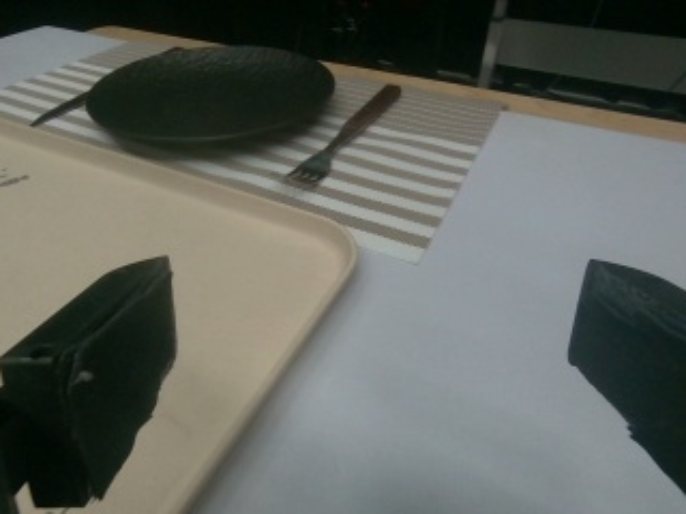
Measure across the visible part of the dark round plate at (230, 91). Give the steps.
Actual span ≈ 20.4 cm
Edges: (88, 94), (331, 94)
Span in pixels = 331 - 88 = 243 px
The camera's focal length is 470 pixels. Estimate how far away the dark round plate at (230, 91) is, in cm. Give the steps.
Depth = focal length · actual span / span in pixels = 470 · 20.4 / 243 = 39.5 cm
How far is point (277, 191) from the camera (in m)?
0.314
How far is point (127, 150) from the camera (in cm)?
35.7
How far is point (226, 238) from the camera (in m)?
0.272
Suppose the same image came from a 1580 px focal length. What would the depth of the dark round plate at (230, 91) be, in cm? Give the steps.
Depth = focal length · actual span / span in pixels = 1580 · 20.4 / 243 = 132.6 cm
